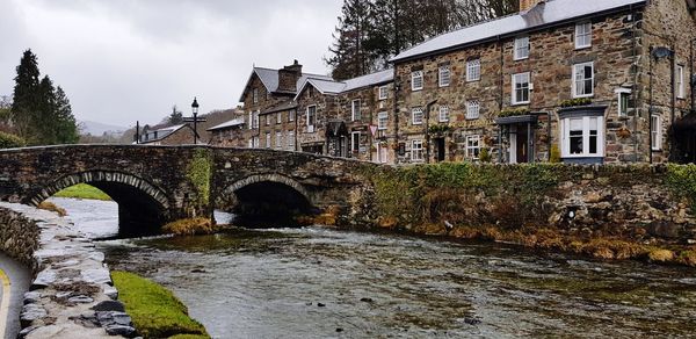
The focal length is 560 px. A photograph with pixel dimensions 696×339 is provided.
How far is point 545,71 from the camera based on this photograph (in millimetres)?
27281

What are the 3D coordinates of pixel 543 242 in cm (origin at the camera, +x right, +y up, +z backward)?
(686, -255, -1967)

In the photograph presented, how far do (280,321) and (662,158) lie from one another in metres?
22.4

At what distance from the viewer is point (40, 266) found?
23.2 ft

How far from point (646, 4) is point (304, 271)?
62.9ft

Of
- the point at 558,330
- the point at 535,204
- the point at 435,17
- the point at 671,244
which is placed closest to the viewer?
the point at 558,330

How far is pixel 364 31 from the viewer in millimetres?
54031

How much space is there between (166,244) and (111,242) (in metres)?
2.28

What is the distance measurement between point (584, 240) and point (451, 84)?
1447 cm

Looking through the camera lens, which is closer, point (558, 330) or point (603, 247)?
point (558, 330)

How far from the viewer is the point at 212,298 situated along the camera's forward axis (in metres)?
11.5

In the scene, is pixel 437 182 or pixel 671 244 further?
pixel 437 182

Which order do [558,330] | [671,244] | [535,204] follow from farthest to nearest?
[535,204], [671,244], [558,330]

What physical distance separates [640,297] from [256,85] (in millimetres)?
43998

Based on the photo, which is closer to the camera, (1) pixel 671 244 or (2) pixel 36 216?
(2) pixel 36 216

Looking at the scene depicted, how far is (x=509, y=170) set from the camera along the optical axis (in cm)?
2192

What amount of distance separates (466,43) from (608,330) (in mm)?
22884

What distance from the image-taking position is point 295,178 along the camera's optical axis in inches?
1061

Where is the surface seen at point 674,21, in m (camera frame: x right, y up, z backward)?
(15.42, 6.98, -26.45)

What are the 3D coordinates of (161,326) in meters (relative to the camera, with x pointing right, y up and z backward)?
(-2.26, -1.90, -6.79)

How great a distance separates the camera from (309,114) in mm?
43906

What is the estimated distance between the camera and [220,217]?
101ft

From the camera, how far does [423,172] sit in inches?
973
